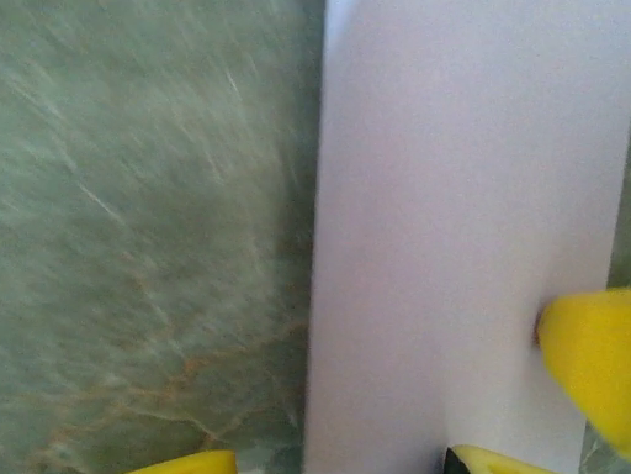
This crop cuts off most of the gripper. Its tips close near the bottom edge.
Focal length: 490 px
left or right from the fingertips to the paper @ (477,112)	right
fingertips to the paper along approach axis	45 millimeters
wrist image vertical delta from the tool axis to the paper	up 61 millimeters
